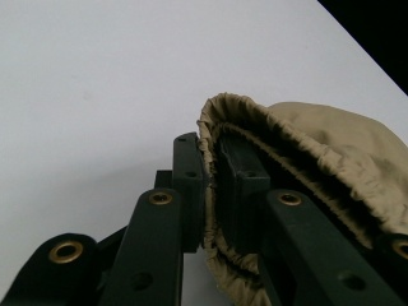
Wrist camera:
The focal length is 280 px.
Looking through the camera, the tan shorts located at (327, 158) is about 9.0 cm away.
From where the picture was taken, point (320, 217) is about 6.8 cm away.
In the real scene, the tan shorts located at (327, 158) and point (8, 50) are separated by 22.6 cm, point to point.
